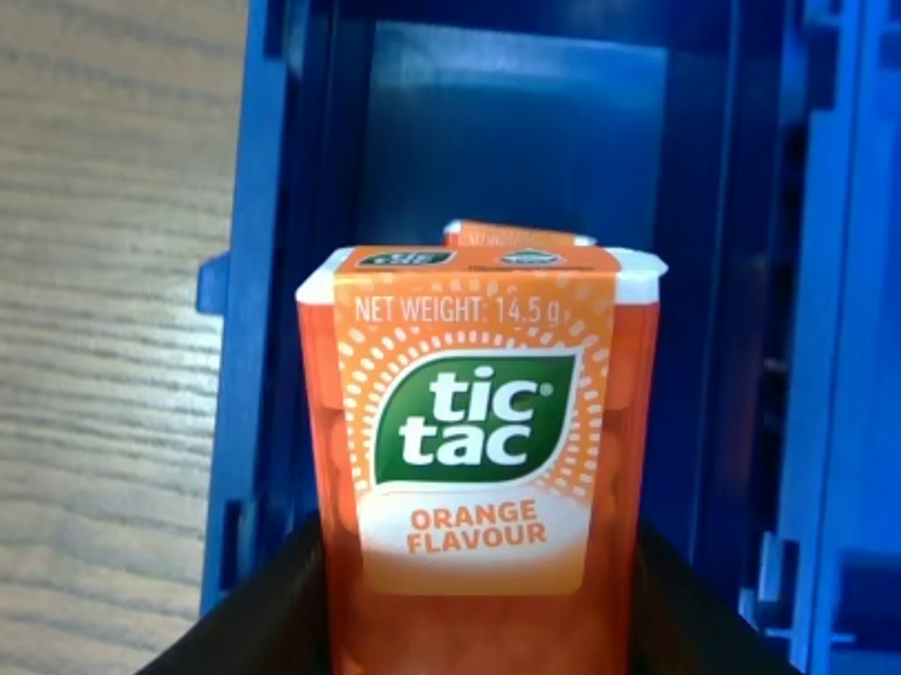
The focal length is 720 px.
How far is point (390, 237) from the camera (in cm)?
19.6
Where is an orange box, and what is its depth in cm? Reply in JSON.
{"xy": [477, 346], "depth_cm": 7.3}
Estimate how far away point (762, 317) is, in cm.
12.8
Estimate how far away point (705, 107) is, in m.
0.172
